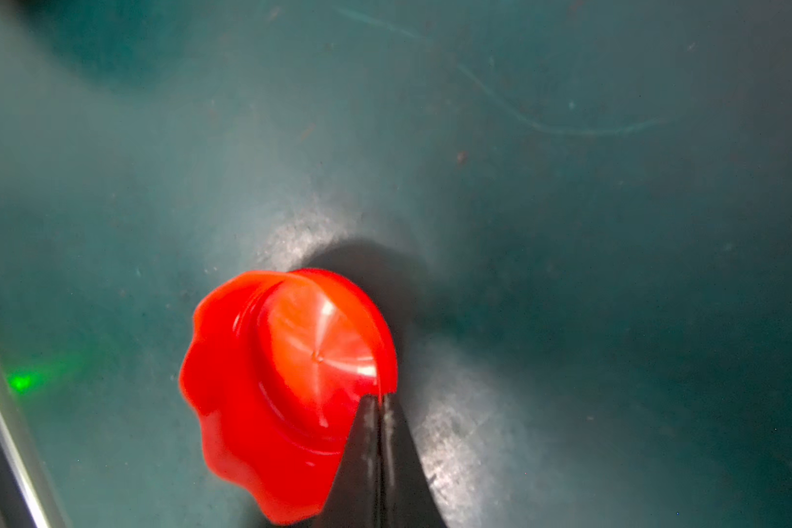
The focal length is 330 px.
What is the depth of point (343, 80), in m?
0.119
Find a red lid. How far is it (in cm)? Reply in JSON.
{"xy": [290, 352], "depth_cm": 12.6}
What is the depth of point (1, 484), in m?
0.196
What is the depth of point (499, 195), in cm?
10.5
